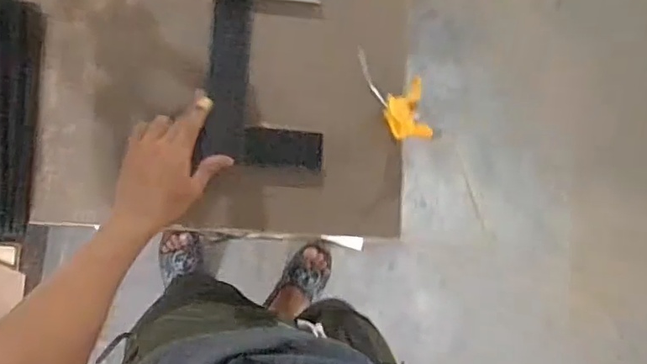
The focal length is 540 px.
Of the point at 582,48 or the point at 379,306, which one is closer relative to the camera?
the point at 379,306

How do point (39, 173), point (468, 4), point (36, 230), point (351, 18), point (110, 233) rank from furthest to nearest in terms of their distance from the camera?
point (468, 4) > point (36, 230) > point (351, 18) > point (39, 173) > point (110, 233)

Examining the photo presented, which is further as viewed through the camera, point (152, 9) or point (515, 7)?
point (515, 7)

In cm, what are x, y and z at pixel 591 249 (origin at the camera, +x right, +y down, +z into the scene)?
(89.5, 22.0, 192.4)

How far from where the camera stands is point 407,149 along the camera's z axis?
159.5cm

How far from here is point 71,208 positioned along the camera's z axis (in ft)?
2.243

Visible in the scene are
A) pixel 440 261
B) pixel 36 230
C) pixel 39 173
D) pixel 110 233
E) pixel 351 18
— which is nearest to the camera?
pixel 110 233

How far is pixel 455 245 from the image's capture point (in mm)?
1908

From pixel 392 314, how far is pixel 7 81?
127.4 cm

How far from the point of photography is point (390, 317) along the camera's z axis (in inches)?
64.45

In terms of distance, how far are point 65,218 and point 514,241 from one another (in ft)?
5.013

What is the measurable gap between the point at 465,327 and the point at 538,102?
0.802m

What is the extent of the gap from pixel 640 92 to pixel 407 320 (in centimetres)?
118.5

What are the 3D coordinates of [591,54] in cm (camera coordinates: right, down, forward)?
(95.4, -46.2, 200.3)

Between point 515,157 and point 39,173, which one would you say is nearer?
point 39,173

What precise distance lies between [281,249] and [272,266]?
2.11 inches

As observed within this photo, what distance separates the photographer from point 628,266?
1.902 meters

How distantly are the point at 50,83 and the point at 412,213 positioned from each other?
45.84 inches

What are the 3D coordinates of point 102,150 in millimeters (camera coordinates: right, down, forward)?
(-299, -43, 710)

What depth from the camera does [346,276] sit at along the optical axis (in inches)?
66.01

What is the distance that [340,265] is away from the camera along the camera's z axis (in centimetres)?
167.4

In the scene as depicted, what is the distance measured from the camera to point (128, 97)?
72.1 centimetres

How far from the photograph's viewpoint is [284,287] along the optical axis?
1575 mm
